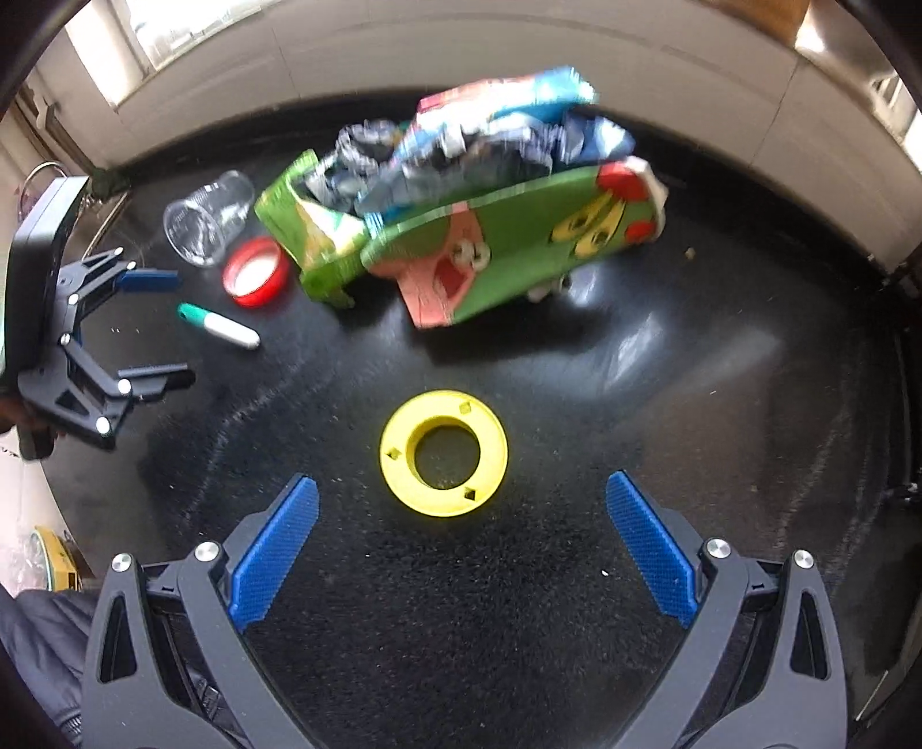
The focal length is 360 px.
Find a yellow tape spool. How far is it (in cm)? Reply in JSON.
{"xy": [427, 412], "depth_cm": 15.7}
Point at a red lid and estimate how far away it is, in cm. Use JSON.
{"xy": [254, 276], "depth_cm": 21.4}
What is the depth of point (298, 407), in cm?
18.1
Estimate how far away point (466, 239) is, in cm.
14.5
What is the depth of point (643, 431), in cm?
16.1
